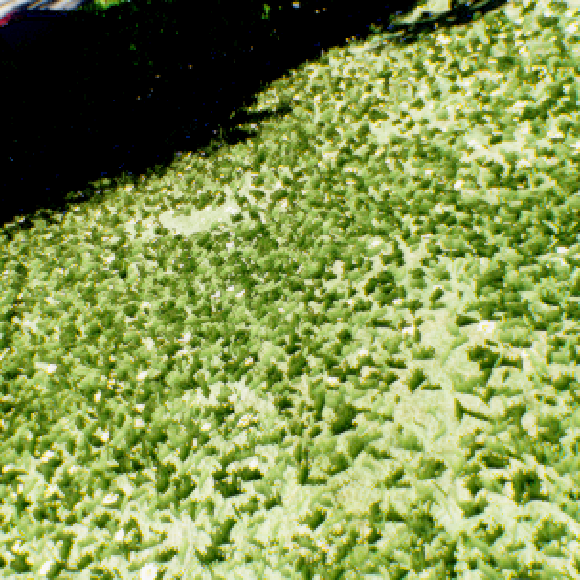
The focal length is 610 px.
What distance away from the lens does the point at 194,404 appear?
11.5 feet

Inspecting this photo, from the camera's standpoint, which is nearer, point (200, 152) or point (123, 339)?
point (123, 339)

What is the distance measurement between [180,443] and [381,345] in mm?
1219

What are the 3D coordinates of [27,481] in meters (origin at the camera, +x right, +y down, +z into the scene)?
(-1.59, 1.15, 3.58)

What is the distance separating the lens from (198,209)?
19.1 ft

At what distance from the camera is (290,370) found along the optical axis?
3484 mm

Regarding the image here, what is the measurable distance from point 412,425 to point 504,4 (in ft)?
20.0

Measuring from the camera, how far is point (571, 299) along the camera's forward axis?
326 cm

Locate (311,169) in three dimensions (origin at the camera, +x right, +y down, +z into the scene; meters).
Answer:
(0.16, -1.08, 5.44)

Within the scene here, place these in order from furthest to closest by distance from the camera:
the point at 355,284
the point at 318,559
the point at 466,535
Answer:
1. the point at 355,284
2. the point at 318,559
3. the point at 466,535

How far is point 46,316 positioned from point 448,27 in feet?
18.4

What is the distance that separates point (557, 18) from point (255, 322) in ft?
14.8

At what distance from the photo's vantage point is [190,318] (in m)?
4.31

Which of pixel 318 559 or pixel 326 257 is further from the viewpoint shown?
pixel 326 257

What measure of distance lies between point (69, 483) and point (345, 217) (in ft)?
8.85

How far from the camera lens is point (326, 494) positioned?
9.17 feet

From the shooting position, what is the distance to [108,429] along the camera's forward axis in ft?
11.7

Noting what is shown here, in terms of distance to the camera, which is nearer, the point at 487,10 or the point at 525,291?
the point at 525,291

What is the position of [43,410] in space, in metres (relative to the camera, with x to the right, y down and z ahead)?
(-1.71, 0.82, 4.09)

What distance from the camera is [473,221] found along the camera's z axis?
410 centimetres

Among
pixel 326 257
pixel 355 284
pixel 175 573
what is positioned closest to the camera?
pixel 175 573

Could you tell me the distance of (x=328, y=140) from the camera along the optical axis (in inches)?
232

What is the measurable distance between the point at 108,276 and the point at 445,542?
3.91m
